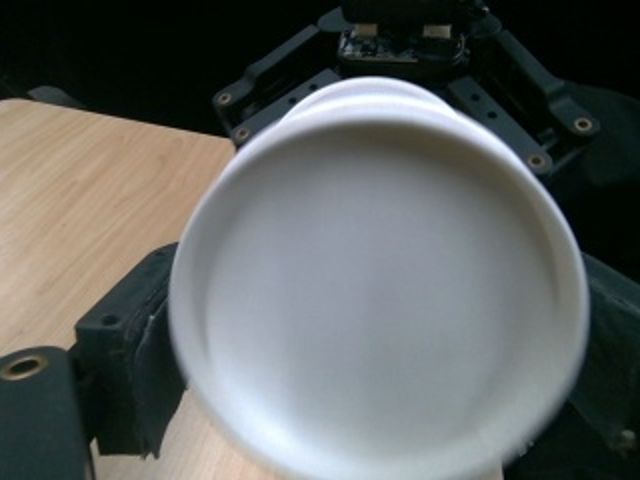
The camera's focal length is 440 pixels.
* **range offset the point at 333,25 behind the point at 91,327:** 11.7 cm
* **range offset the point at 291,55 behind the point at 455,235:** 10.9 cm
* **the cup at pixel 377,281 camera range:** 7.6 cm
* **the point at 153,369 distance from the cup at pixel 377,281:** 4.2 cm
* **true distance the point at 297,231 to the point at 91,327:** 3.6 cm
